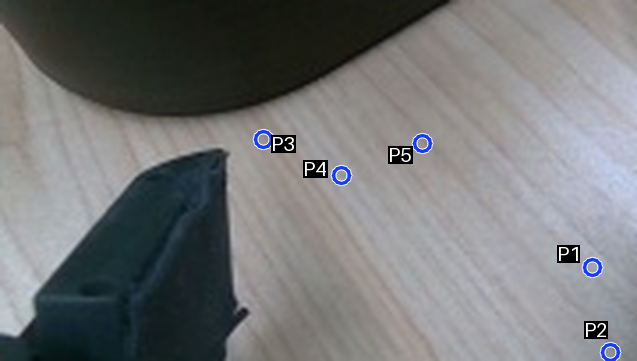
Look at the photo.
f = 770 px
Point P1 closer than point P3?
yes
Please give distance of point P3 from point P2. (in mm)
63 mm
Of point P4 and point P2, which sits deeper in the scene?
point P4
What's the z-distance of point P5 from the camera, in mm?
122 mm
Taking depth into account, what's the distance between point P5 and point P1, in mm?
33 mm
